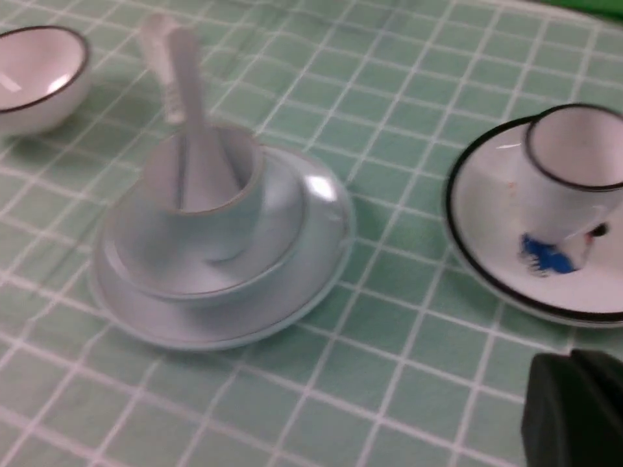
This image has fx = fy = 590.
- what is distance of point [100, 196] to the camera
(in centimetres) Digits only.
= 47.2
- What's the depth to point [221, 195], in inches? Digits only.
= 14.5
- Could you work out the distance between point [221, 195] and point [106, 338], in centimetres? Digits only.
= 12.2
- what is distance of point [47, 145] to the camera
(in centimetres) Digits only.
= 51.2
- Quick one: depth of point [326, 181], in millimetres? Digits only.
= 439
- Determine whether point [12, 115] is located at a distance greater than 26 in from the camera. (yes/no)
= No.
